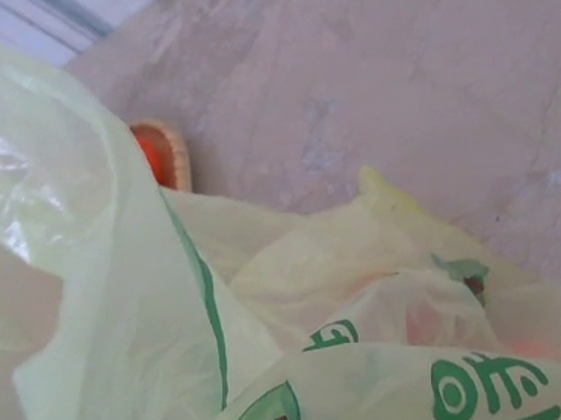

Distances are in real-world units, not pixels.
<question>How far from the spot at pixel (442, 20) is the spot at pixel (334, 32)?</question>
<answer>8.0 centimeters</answer>
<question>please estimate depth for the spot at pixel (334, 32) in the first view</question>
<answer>42.7 centimeters</answer>
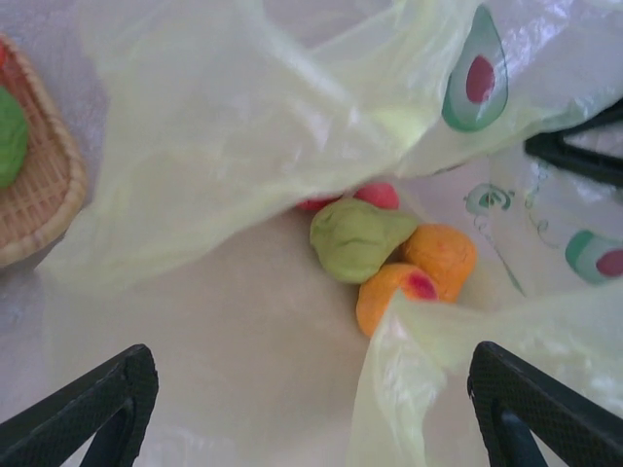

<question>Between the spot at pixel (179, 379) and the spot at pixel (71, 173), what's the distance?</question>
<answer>15.3 centimeters</answer>
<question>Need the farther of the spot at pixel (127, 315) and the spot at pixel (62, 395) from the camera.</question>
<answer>The spot at pixel (127, 315)</answer>
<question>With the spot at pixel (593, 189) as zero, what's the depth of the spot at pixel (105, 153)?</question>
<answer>10.9 centimeters</answer>
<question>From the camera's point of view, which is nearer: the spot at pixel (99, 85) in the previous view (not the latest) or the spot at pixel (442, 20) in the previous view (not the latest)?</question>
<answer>The spot at pixel (442, 20) in the previous view (not the latest)</answer>
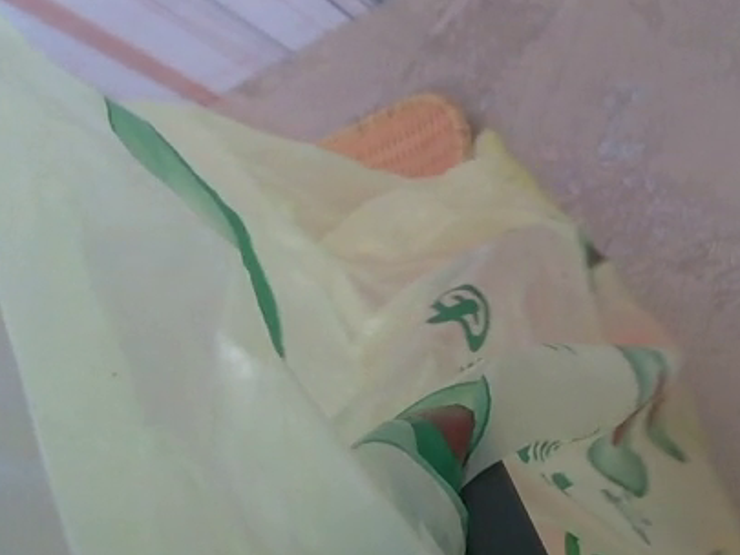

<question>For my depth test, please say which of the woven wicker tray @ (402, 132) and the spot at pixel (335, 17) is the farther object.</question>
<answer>The spot at pixel (335, 17)</answer>
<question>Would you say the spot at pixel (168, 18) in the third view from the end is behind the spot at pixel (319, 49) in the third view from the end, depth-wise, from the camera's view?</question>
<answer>Yes</answer>
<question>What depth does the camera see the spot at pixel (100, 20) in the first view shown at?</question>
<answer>58.9 centimeters</answer>
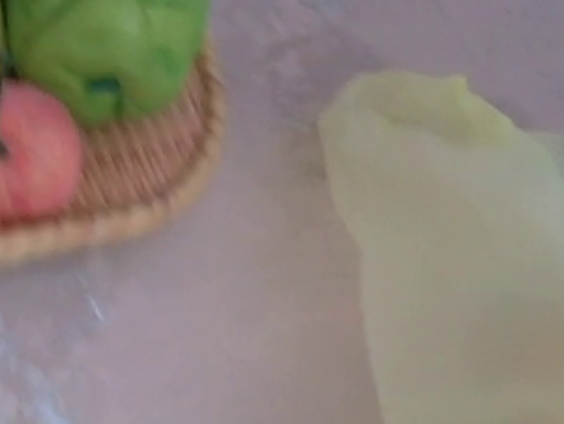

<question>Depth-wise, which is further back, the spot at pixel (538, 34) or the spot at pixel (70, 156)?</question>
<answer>The spot at pixel (538, 34)</answer>
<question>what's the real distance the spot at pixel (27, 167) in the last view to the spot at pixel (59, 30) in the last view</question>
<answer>4.3 centimeters</answer>
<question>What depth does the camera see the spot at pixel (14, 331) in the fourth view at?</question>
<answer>24.0 centimeters</answer>
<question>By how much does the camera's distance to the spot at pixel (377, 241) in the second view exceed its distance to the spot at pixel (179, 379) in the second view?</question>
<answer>3.8 centimeters</answer>
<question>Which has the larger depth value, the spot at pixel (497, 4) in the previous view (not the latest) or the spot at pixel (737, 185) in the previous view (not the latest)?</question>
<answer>The spot at pixel (497, 4) in the previous view (not the latest)</answer>
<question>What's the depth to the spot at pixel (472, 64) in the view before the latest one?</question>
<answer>53.9 centimeters</answer>
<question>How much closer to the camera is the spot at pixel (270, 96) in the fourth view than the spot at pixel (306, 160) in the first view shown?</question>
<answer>6.4 centimeters</answer>
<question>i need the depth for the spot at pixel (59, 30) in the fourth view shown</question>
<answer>21.6 centimeters</answer>
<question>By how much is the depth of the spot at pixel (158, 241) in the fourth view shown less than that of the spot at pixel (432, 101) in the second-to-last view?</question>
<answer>23.7 centimeters</answer>
